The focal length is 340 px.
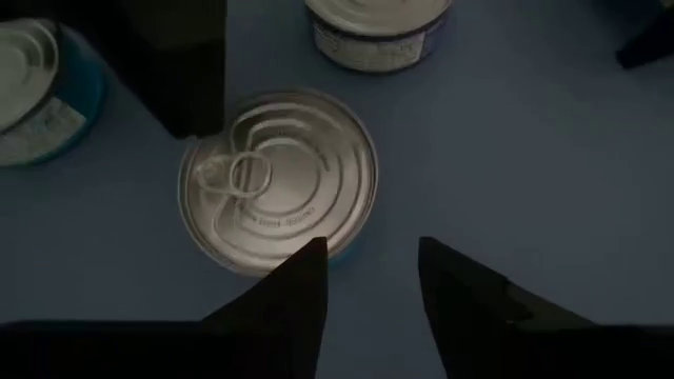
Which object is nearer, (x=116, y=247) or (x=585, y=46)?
(x=116, y=247)

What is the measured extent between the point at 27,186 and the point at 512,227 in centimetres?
25.5

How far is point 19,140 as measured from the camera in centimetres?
17.0

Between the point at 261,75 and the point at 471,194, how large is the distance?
0.135 metres

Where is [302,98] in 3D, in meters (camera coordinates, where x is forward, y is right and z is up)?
(0.151, -0.016, 0.041)

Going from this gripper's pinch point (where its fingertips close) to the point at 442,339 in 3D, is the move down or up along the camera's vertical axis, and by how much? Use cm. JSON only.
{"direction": "down", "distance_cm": 1.9}

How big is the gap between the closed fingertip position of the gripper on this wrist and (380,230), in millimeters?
59

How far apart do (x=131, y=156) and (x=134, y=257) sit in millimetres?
57

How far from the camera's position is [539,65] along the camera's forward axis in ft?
0.633

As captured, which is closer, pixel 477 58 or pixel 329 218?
pixel 329 218

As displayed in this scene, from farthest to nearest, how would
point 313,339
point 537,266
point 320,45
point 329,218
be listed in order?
point 320,45, point 537,266, point 329,218, point 313,339

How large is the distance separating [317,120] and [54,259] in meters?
0.151

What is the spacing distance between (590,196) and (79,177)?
0.267 m

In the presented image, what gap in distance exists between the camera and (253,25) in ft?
0.697

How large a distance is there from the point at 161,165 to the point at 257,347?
0.169 metres

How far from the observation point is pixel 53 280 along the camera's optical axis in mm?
167

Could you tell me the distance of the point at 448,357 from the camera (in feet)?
0.272

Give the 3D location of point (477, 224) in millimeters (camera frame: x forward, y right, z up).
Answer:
(166, 67, -16)

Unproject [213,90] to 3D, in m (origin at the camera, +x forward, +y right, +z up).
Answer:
(0.133, -0.049, 0.040)

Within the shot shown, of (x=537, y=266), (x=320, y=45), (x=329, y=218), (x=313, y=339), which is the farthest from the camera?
(x=320, y=45)

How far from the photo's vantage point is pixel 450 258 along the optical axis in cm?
8.6

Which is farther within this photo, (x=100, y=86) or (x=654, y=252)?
(x=100, y=86)

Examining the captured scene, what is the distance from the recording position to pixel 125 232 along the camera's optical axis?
174mm

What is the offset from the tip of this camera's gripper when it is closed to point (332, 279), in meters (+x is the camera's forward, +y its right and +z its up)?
(0.052, -0.014, -0.023)

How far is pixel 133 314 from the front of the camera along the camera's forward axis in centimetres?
16.0

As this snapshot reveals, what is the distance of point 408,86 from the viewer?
19.3 centimetres

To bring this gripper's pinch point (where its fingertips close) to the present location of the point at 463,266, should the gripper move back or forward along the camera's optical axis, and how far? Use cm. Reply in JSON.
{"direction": "back", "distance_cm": 2.8}
